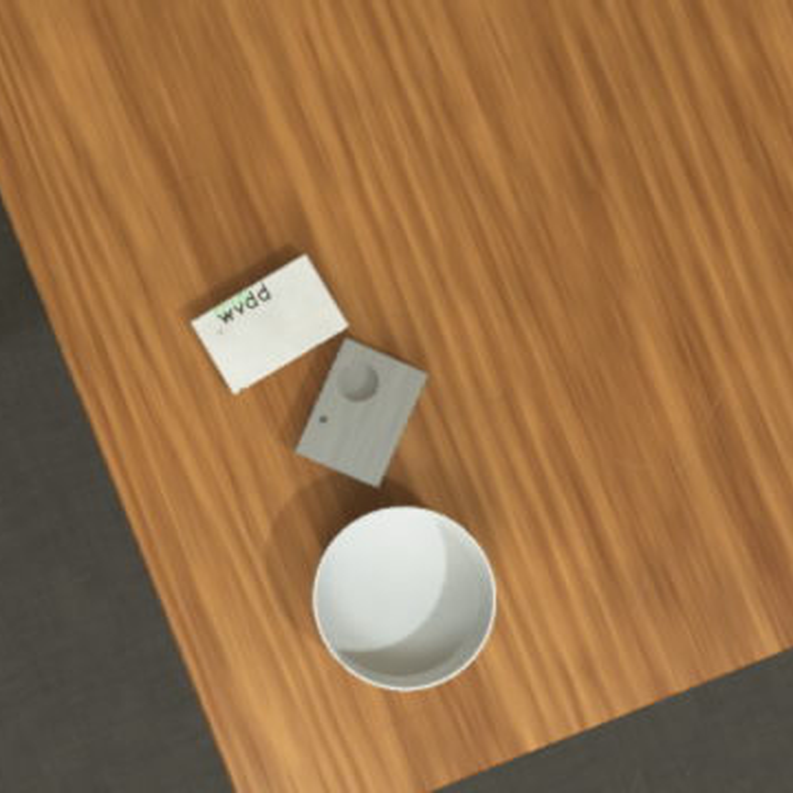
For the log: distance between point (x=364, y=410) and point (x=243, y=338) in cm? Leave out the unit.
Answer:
8
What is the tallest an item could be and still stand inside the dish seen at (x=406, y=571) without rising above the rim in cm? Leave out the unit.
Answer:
4
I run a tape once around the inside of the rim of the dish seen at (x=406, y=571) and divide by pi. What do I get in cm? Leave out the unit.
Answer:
10
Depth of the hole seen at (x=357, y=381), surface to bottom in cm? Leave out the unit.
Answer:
1
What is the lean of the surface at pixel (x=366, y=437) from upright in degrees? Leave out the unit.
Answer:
90
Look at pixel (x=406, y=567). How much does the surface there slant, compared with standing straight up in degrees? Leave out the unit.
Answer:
90
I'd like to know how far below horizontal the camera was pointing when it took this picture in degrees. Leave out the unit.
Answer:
84
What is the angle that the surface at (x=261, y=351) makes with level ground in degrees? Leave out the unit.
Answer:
0
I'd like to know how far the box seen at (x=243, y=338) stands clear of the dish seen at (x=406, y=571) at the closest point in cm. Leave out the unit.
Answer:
10
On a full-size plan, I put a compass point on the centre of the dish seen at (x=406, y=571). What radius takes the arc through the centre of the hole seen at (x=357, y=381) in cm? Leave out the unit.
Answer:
13
